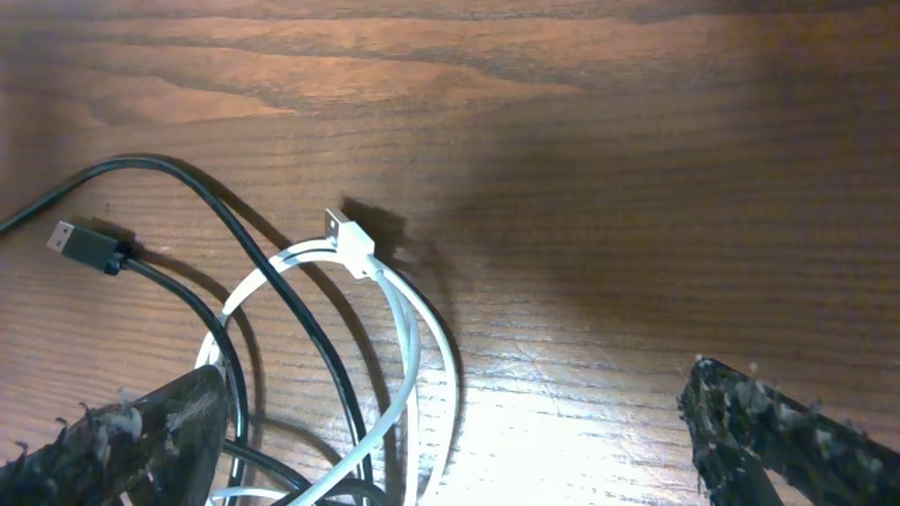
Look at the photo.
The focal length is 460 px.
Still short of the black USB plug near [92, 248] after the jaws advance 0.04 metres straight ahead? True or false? True.
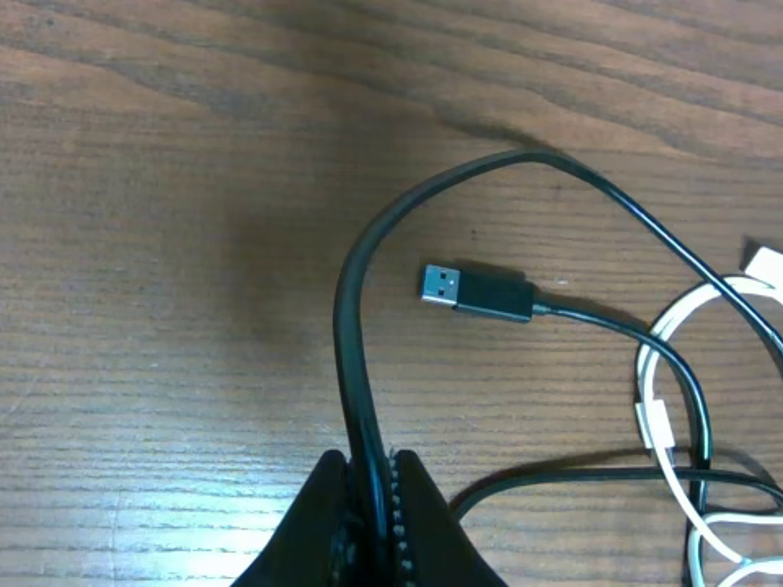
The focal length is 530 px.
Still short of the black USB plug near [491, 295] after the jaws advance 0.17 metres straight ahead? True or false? False.
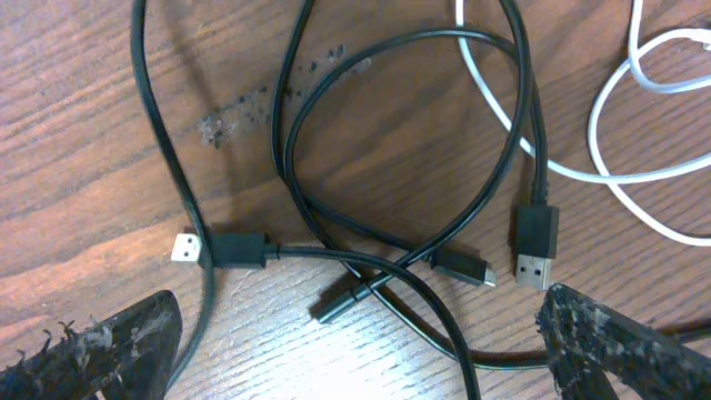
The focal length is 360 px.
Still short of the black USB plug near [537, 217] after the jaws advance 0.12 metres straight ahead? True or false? False.
